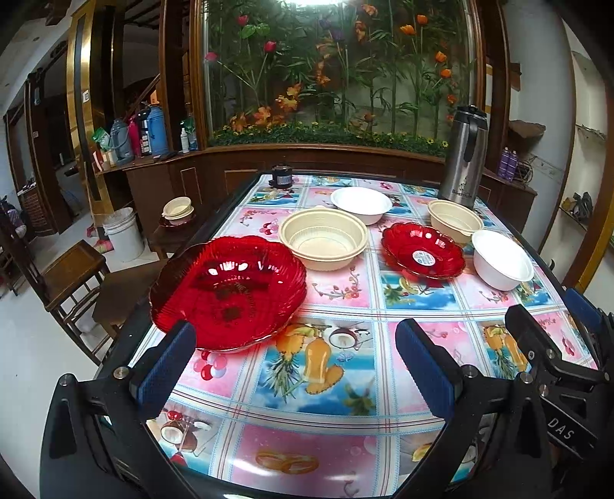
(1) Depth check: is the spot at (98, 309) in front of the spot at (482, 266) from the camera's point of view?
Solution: no
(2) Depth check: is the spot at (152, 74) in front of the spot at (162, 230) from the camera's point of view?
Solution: no
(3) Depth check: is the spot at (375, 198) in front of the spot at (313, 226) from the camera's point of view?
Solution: no
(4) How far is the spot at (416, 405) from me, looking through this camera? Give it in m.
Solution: 0.181
